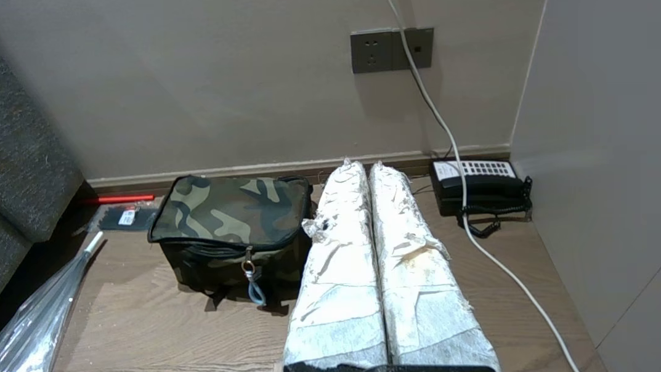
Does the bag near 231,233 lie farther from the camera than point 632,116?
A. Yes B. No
A
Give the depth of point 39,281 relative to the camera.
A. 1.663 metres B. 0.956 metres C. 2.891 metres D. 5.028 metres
B
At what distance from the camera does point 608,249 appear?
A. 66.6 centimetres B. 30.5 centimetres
A
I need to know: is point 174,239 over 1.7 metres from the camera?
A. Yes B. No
B
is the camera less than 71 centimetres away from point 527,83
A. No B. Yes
A
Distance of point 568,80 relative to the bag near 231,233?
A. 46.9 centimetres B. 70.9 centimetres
B
